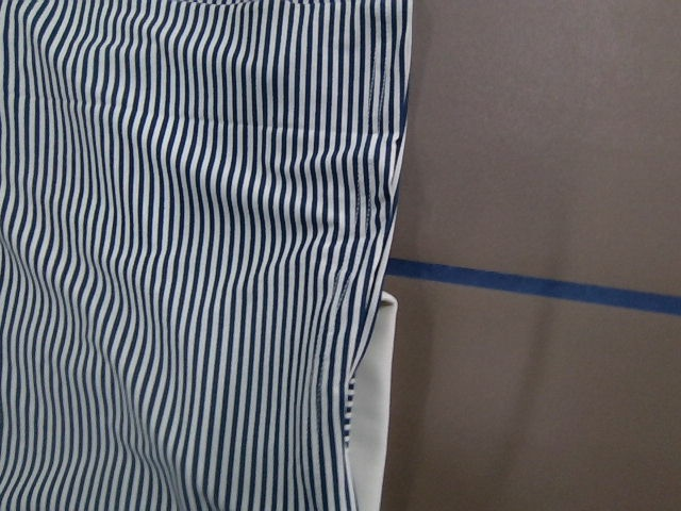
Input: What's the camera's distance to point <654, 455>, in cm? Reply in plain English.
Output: Measured from the camera, point <654, 455> is 25.4 cm away.
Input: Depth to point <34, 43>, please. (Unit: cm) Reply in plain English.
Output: From the lens, point <34, 43> is about 29.7 cm away.
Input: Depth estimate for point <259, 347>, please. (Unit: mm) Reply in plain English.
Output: From where the picture was taken, point <259, 347> is about 276 mm away.
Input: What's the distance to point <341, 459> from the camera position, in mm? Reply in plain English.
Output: In camera coordinates, point <341, 459> has a depth of 263 mm.
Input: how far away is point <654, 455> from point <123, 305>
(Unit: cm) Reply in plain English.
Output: Taking depth into account, point <123, 305> and point <654, 455> are 30.3 cm apart.
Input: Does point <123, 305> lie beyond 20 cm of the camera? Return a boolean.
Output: True
